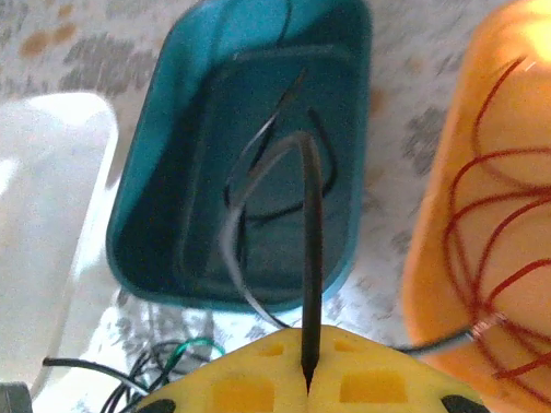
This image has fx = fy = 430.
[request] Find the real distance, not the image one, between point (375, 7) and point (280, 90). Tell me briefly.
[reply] Roughly 4.5 inches in a straight line.
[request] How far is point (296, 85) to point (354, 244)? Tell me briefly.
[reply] Estimated: 6.9 inches.
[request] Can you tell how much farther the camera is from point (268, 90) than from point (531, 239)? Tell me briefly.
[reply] Depth difference is 4.2 inches.
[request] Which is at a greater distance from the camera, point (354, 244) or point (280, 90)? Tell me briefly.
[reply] Point (280, 90) sits farther back.
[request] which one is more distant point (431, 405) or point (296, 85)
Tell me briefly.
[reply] Point (296, 85) lies farther out.
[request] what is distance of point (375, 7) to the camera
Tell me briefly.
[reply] Approximately 14.4 inches.
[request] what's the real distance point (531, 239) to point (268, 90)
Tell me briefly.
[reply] Looks like 9.1 inches.
